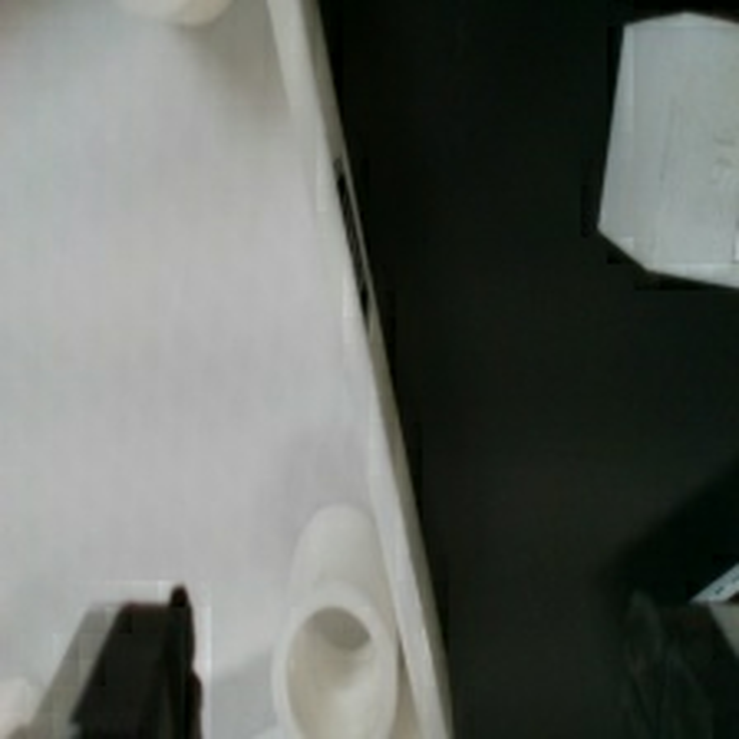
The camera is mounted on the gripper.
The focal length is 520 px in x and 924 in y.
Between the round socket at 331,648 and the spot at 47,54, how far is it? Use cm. roughly 12 cm
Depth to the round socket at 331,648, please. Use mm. I'd estimate 161 mm.
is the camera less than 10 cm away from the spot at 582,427 nope
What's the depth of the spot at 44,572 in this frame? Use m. Estimated at 0.17 m.
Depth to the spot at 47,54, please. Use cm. The depth is 14 cm.
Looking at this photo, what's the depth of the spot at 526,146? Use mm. 138 mm.
